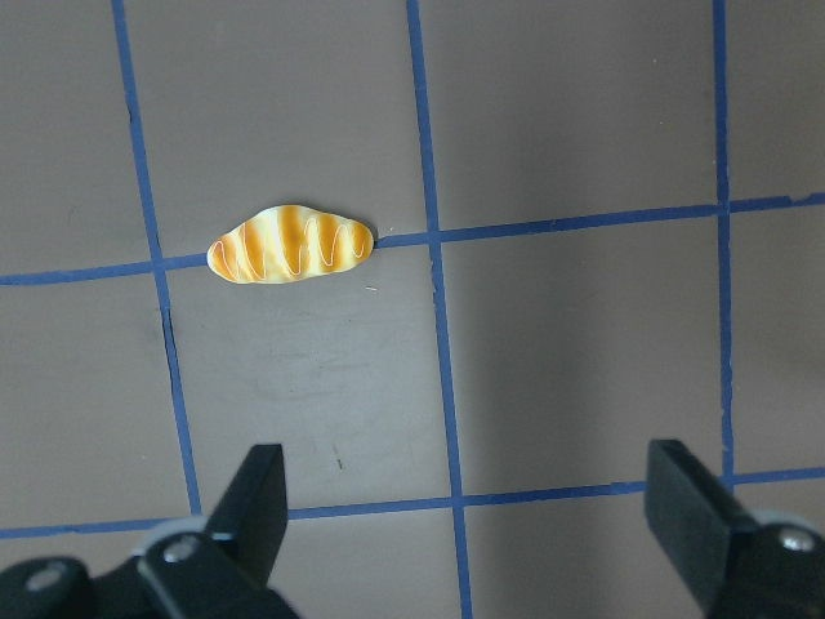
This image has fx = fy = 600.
Q: Could you estimate how far the toy bread loaf is from the fingertips of the gripper in millimeters? A rough figure will do. Just the number.
A: 353
